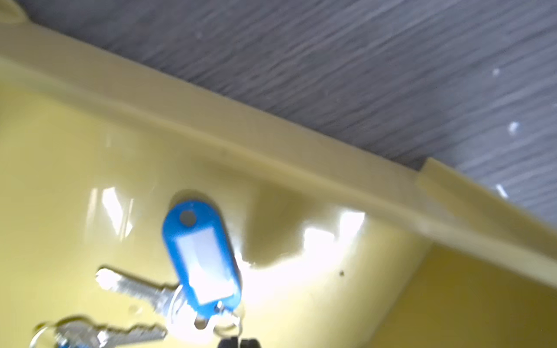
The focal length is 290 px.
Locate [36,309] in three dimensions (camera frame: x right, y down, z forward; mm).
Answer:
(-113, 59, 121)

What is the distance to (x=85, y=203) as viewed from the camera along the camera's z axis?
10.6 centimetres

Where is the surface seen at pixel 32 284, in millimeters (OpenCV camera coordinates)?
(-111, 46, 117)

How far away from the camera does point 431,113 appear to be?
98 mm

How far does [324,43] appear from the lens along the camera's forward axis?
0.092 meters

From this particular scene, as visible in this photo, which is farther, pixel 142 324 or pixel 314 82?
pixel 142 324

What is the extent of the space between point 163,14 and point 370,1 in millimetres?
62

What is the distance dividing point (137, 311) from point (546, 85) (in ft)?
0.539

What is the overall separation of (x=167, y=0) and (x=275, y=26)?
0.034 metres

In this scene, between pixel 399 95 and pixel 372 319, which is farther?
pixel 372 319

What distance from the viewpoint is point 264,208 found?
0.106 metres

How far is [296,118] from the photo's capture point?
0.099 m

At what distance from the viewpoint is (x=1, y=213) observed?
0.350 ft

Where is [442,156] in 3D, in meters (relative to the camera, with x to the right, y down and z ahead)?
(0.052, -0.005, 0.102)

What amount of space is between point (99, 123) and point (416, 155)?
0.108 m

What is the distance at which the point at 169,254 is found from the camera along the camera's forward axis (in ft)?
0.349

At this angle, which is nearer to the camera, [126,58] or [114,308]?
[126,58]

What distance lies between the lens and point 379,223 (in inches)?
4.22

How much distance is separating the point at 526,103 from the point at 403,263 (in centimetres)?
5.9

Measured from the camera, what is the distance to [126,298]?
0.393ft

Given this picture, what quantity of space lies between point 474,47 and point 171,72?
9.2 centimetres
